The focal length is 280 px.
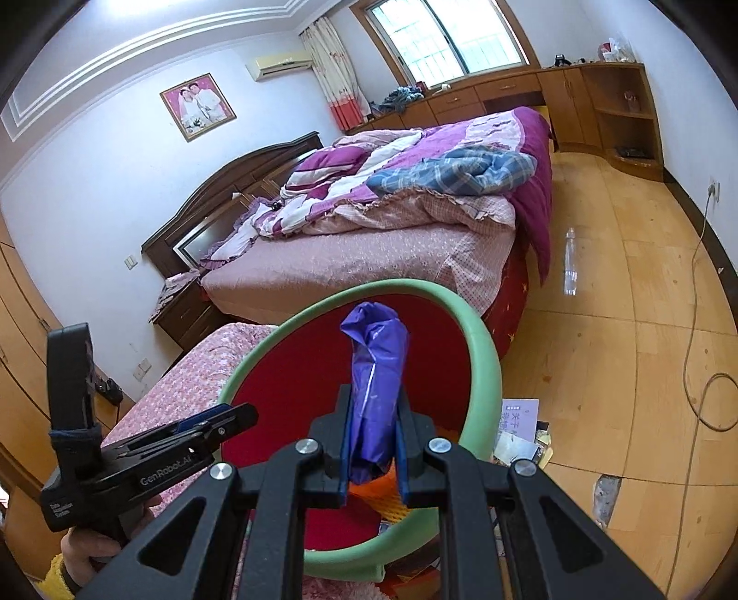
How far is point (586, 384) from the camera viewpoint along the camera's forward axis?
584 millimetres

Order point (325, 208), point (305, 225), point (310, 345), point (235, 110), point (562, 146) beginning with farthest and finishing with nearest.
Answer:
point (235, 110) > point (562, 146) > point (305, 225) > point (325, 208) > point (310, 345)

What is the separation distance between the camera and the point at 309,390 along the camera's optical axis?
31.1cm

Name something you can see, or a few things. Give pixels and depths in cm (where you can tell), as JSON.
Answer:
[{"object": "cable", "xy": [688, 347]}, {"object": "clear plastic bottle", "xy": [571, 263]}, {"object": "crumpled purple plastic bag", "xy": [376, 365], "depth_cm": 10.5}]

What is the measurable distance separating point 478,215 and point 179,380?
0.62 metres

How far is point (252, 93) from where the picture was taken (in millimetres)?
1996

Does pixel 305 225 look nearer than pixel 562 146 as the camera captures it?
Yes

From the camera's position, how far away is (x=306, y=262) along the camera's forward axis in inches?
33.29

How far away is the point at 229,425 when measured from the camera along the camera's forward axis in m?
0.17

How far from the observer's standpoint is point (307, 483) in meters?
0.07

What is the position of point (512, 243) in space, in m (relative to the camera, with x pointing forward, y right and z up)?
(0.590, 0.334, 0.180)

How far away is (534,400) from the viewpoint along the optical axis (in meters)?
0.35

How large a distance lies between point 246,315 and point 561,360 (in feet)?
4.87

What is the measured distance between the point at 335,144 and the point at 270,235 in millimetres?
711

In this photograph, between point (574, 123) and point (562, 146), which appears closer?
point (574, 123)

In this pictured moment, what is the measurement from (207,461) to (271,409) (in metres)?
0.16

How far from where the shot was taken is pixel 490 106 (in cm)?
186.9

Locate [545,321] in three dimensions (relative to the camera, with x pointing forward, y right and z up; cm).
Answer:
(80.0, 57.3, -0.3)
